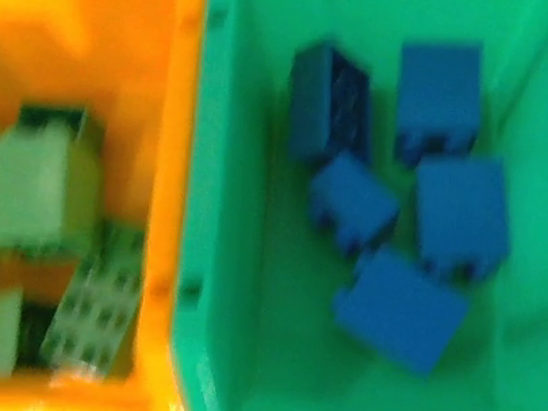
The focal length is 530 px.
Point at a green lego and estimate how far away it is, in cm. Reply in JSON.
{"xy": [88, 331], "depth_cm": 20.9}
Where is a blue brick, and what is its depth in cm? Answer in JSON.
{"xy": [332, 102], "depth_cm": 21.1}
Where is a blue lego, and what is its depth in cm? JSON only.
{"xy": [395, 308], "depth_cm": 18.8}
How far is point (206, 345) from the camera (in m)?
0.147
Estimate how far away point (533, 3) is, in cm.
18.3
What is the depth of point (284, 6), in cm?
19.4
